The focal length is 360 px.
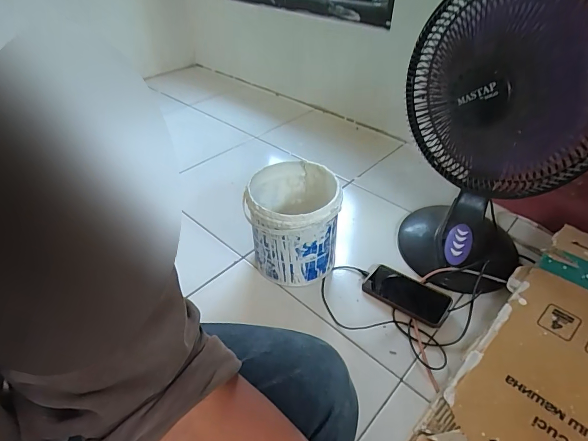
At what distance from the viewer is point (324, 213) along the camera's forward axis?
25.09 inches

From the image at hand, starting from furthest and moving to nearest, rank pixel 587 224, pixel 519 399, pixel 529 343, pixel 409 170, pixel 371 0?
pixel 371 0 > pixel 409 170 > pixel 587 224 > pixel 529 343 > pixel 519 399

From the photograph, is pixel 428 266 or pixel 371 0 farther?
pixel 371 0

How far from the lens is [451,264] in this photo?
0.744m

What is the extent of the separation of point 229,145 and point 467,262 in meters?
0.951

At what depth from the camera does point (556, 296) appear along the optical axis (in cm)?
63.8

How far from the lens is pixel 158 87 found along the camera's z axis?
166.3 centimetres

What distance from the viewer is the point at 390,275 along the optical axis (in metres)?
0.740

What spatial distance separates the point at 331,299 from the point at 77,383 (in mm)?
548

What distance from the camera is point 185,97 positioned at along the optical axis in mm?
1551

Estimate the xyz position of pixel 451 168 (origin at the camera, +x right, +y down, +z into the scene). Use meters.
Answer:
(0.310, -0.104, 0.707)

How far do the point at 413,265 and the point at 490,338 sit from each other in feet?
0.688

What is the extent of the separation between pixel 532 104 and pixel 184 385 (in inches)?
23.10

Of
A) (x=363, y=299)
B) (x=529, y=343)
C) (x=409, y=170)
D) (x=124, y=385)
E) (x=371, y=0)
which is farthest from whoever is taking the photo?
(x=371, y=0)

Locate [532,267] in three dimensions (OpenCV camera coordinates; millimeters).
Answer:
(463, 92, 698)

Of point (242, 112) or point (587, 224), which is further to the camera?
point (242, 112)

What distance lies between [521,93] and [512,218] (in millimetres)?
483

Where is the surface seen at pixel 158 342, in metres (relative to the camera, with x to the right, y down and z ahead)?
(-0.091, 0.082, 0.241)

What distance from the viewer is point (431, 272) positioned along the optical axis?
2.443 feet

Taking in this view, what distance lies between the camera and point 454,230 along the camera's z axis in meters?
0.778

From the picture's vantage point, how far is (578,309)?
616 mm

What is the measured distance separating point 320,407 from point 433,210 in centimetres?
68.7

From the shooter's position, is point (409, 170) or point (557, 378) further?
point (409, 170)
